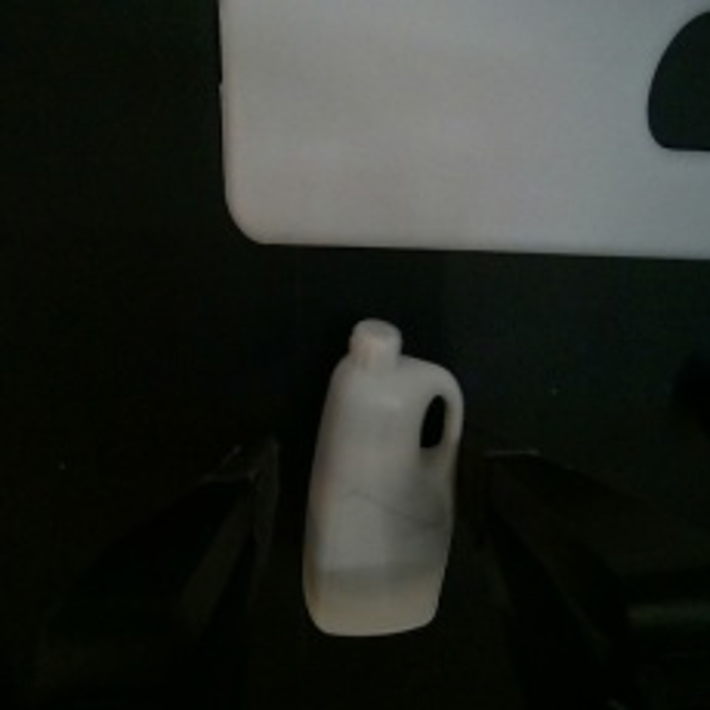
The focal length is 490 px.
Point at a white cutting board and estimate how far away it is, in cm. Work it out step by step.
Location: (446, 125)
Endpoints: (226, 129), (646, 129)
Size in the image = 646 - 226 = 420 px
True size: about 10.4 cm
Distance from the camera = focal length * true size / size in the image = 490 * 10.4 / 420 = 12.1 cm
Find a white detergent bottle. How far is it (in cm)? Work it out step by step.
Location: (381, 507)
Endpoints: (314, 474), (452, 487)
Size in the image = sqrt((452 - 314)^2 + (487 - 474)^2) = 139 px
True size: about 3.8 cm
Distance from the camera = focal length * true size / size in the image = 490 * 3.8 / 139 = 13.4 cm
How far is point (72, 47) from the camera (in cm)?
10.1
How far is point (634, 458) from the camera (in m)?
0.171
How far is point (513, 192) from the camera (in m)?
0.123
